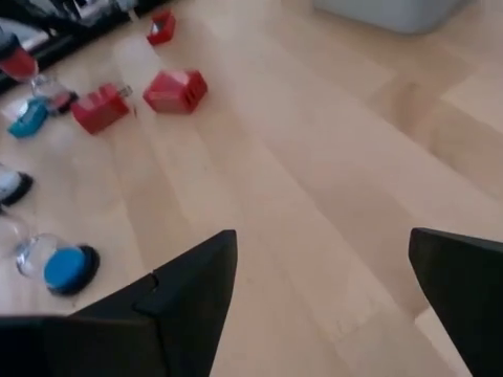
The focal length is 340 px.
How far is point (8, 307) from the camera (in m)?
0.296
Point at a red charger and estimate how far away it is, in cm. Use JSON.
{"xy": [161, 32], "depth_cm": 49.9}
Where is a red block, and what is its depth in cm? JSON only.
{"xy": [175, 92], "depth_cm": 36.9}
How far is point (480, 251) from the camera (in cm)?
7.7
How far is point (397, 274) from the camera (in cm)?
21.7
